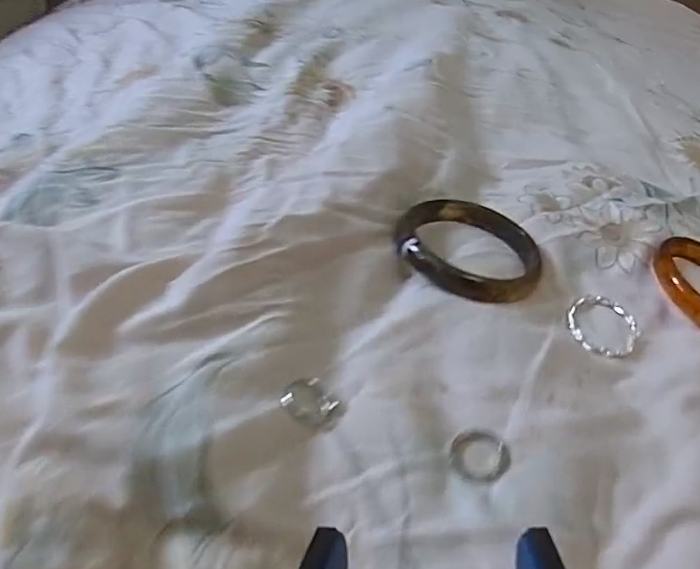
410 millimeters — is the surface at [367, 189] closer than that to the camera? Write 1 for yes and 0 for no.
1
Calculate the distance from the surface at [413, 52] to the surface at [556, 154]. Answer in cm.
19.6 centimeters
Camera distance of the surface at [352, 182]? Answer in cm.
26.5 centimeters
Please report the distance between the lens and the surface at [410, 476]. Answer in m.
0.173 meters
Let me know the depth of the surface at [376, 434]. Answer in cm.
18.6 centimeters
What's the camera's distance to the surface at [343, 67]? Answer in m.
0.465 meters
